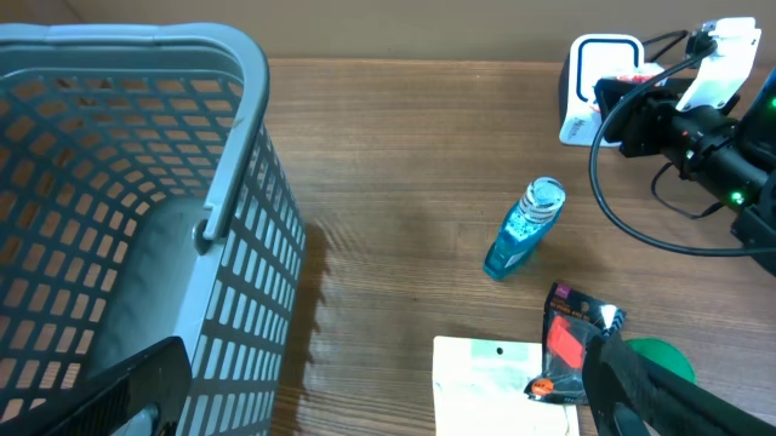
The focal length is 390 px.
Tell me whether the green lid @ column 667, row 355 is left or right of the end effector. Return JSON.
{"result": "right"}
Forward distance along the approach axis, fingertips to the green lid @ column 667, row 355? Use cm. Return JSON.
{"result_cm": 19.0}
